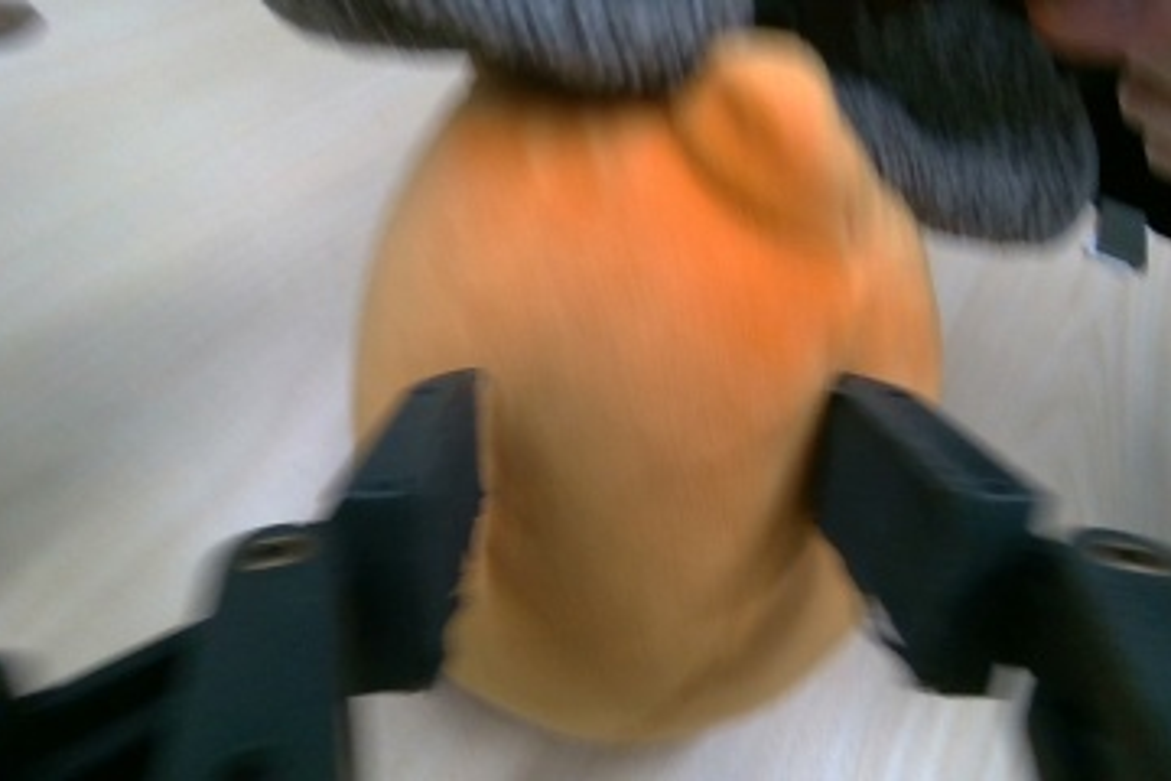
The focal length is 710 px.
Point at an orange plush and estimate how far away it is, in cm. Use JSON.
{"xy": [652, 252], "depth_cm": 10.7}
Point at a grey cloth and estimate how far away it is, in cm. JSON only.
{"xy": [957, 99], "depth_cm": 13.3}
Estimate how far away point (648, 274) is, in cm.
10.8
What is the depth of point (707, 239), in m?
0.105
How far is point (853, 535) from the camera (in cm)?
9.1
